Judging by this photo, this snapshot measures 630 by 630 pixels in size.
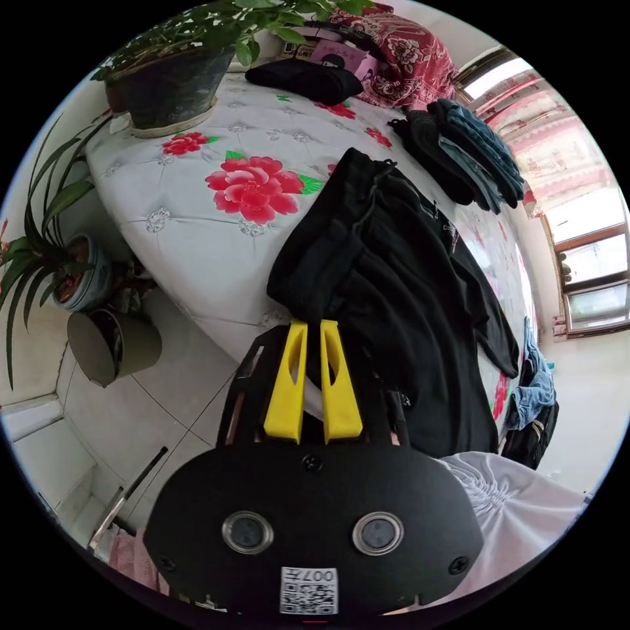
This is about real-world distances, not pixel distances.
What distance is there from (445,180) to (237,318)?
0.722 metres

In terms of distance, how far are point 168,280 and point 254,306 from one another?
122 mm

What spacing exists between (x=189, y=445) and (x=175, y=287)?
1119mm

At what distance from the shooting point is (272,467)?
4.5 centimetres

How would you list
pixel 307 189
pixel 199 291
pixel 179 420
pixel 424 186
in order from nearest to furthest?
pixel 199 291
pixel 307 189
pixel 424 186
pixel 179 420

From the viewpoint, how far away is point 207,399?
0.870 m

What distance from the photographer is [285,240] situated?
0.227 meters

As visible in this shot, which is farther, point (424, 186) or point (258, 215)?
point (424, 186)

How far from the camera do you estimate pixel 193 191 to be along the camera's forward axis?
0.183 m

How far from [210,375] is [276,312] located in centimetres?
91.9

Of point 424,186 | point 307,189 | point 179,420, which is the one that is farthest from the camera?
point 179,420

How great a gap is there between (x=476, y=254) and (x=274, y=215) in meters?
0.675

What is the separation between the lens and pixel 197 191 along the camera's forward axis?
185 millimetres

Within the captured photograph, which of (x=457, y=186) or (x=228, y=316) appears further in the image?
(x=457, y=186)

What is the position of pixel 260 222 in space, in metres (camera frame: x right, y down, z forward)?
(-0.073, -0.128, 0.216)

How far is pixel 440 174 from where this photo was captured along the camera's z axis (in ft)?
1.332

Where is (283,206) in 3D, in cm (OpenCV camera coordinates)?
(-4.6, -16.2, 23.2)

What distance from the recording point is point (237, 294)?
0.657 feet

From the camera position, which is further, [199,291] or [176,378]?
[176,378]

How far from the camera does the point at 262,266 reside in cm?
21.2

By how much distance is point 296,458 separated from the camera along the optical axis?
48mm

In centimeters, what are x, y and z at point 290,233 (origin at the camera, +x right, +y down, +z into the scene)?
(-3.3, -11.2, 22.3)

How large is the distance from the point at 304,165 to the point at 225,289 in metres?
0.254
